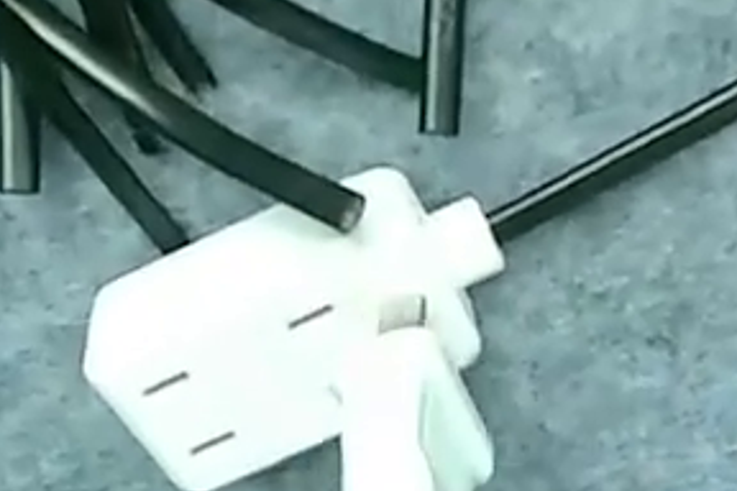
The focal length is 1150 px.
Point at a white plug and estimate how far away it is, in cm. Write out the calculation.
Location: (221, 346)
Edges: (117, 410), (490, 230)
Size in pixels = √((490 − 117)² + (410 − 230)²) = 414 px
Real size ≈ 5.6 cm
Distance = focal length × real size / size in pixels = 1150 × 5.6 / 414 = 15.6 cm
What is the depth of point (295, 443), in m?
0.164
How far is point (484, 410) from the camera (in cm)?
18.2
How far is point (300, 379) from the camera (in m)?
0.157
